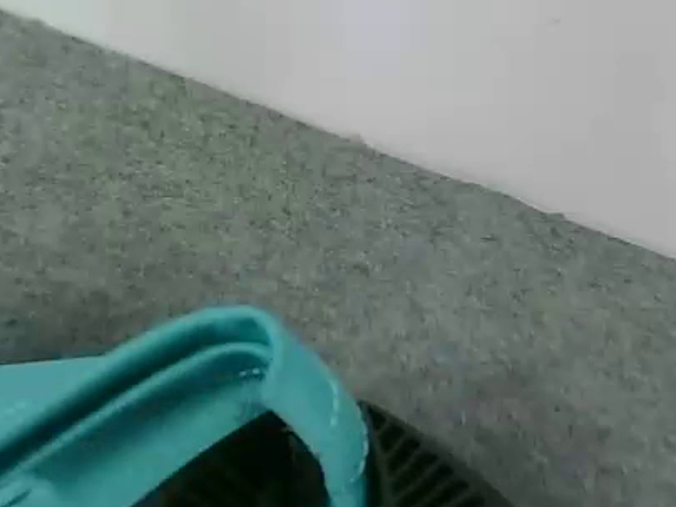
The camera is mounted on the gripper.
viewer distance to the spot at pixel (x=208, y=61):
49.4 cm.
the spot at pixel (x=164, y=40) range from camera:
49.0 cm.
the spot at pixel (x=524, y=494) → the spot at pixel (x=613, y=464) length:
6.2 cm.
farther one between the spot at pixel (x=524, y=494) and the spot at pixel (x=230, y=109):
The spot at pixel (x=230, y=109).
viewer distance to the spot at pixel (x=337, y=209):
46.9 cm.
depth reading for the spot at pixel (x=412, y=447):
11.8 cm.
the spot at pixel (x=613, y=464) z distance from camera:
41.3 cm.
distance from the spot at pixel (x=412, y=447) to the spot at pixel (x=337, y=209):
35.5 cm.
